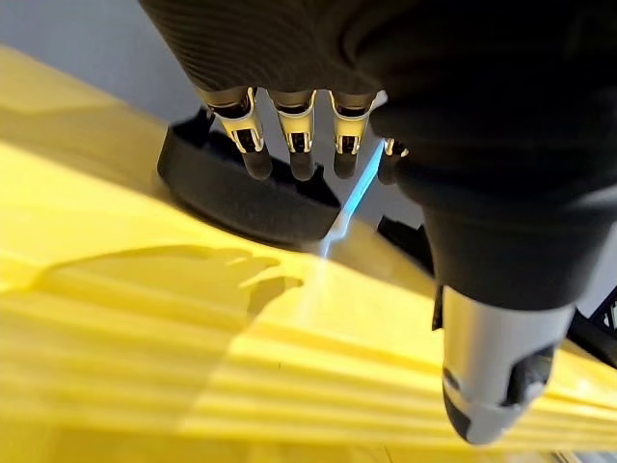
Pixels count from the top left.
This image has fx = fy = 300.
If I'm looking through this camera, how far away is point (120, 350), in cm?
10.5 cm
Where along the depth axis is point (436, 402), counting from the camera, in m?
0.178 m
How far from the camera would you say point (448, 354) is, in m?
0.078 m
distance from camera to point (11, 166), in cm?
14.5 cm
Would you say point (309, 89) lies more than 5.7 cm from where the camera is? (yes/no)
yes
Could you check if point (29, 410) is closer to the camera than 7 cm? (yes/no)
no
